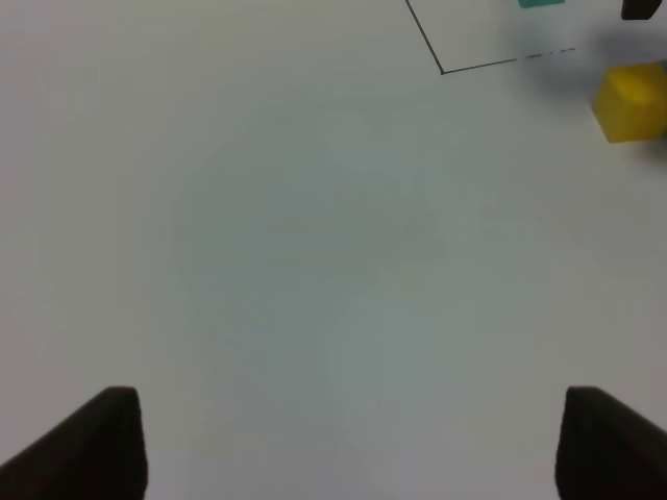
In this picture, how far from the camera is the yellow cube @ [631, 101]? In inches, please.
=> 18.4 in
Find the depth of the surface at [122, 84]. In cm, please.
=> 54.0 cm
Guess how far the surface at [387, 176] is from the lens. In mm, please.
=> 468 mm
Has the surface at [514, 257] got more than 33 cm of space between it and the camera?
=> yes
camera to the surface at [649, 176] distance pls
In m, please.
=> 0.467 m
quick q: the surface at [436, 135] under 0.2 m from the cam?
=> no
